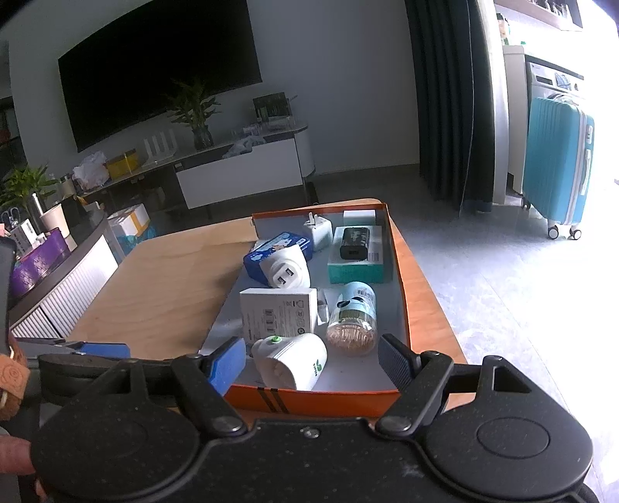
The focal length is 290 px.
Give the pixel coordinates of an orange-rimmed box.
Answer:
(402, 279)

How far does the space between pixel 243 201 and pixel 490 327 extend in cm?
143.2

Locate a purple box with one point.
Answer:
(35, 263)

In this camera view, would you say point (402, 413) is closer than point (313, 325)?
Yes

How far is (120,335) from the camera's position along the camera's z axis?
0.343 metres

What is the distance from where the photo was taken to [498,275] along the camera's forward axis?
0.830 meters

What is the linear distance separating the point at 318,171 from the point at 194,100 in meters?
0.841

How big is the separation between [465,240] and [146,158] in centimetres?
176.3

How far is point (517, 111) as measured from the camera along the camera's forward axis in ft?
3.409

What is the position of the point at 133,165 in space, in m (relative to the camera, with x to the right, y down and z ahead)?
(-1.048, -0.634, 1.372)

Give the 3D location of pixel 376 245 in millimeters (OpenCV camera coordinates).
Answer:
(82, -36, 363)

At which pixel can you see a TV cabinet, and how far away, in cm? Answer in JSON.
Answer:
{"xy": [240, 174], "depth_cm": 123.4}

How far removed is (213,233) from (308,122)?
1.227 metres

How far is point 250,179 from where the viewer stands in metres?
1.253

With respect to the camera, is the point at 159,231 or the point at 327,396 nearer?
the point at 327,396

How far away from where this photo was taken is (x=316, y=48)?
3.989ft

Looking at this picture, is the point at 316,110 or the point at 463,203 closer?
the point at 463,203

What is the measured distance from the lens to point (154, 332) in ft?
1.105

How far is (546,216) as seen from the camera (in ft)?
3.059

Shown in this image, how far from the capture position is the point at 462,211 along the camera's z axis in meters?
1.193
